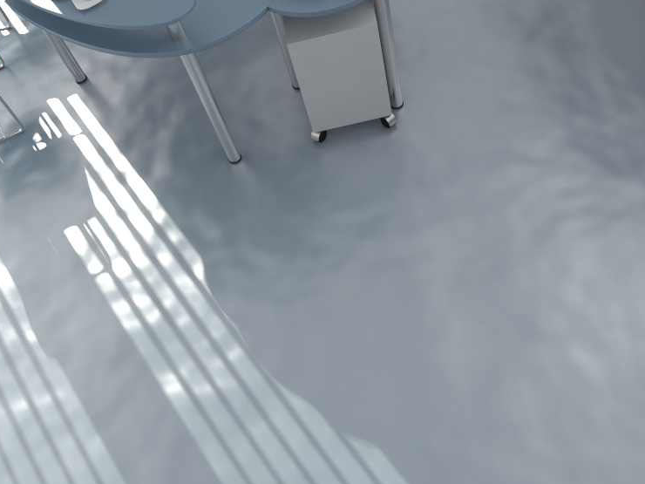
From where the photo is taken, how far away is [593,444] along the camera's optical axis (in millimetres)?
2578

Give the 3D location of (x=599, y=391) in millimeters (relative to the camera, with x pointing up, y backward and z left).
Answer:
(-514, -2663, -948)

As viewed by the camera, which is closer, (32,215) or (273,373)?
(273,373)

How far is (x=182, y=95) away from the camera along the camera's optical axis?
3744mm

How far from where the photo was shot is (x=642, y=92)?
3262 millimetres

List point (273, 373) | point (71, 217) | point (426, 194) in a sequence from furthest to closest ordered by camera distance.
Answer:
point (71, 217)
point (426, 194)
point (273, 373)

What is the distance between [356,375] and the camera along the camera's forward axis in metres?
2.85

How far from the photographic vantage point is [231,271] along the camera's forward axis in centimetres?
318

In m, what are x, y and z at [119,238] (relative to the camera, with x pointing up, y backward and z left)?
(0.02, -3.37, 0.89)

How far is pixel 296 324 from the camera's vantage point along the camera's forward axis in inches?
118

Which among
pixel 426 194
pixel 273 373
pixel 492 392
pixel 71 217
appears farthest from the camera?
pixel 71 217

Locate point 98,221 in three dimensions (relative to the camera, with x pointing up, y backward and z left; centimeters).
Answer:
(9, -344, 100)

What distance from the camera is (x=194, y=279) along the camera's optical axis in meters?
3.19

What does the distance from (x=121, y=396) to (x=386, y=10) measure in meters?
1.81

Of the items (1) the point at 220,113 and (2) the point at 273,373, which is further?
(1) the point at 220,113

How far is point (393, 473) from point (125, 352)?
117cm

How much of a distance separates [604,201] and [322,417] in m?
1.38

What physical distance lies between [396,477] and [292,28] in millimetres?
1699

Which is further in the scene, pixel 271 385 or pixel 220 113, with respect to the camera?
pixel 220 113

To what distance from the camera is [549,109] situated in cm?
331

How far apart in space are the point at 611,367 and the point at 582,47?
4.93 ft

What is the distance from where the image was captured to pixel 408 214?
3.16m

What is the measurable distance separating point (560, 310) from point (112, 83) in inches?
95.6
